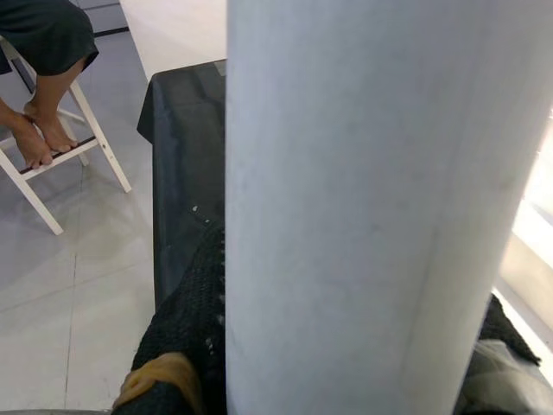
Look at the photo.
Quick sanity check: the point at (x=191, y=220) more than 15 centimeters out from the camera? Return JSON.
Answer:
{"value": true}
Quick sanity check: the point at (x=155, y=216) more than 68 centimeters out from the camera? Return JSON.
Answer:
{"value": false}
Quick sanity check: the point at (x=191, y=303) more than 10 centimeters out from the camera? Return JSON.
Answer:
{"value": false}
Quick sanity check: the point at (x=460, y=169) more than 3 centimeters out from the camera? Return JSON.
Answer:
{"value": true}
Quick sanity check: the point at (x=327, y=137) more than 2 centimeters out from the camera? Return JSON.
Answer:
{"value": true}
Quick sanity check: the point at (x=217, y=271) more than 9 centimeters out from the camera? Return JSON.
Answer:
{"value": false}
